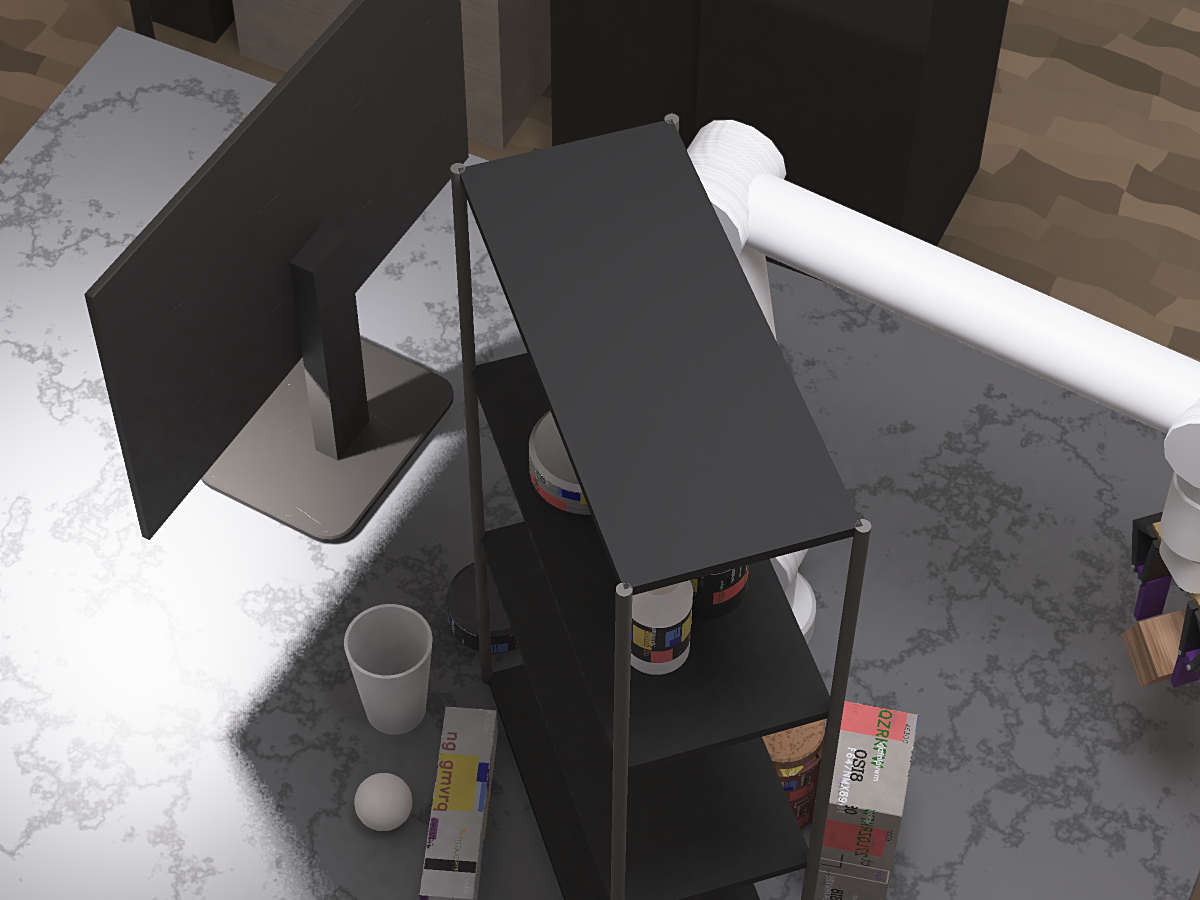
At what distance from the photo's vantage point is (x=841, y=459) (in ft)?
8.068

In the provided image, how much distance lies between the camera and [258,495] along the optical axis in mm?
2418

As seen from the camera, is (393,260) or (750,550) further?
(393,260)

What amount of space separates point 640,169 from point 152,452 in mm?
584

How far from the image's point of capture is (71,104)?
8.980ft

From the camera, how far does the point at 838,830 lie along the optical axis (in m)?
2.081

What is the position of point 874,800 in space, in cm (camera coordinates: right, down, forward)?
(21.8, 27.8, 205.0)

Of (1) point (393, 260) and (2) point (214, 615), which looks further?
(1) point (393, 260)

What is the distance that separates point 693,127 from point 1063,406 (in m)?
1.261

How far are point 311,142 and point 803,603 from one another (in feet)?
1.963

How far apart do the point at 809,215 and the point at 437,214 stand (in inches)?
32.32

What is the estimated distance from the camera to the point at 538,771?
224.3 centimetres

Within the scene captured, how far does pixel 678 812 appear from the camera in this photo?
197.2cm

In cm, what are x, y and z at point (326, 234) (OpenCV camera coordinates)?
(-23.9, -18.8, 225.4)

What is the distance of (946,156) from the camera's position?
367.3 centimetres

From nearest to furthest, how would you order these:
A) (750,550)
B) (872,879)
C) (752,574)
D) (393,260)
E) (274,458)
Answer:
(750,550), (752,574), (872,879), (274,458), (393,260)

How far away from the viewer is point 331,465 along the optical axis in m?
2.440

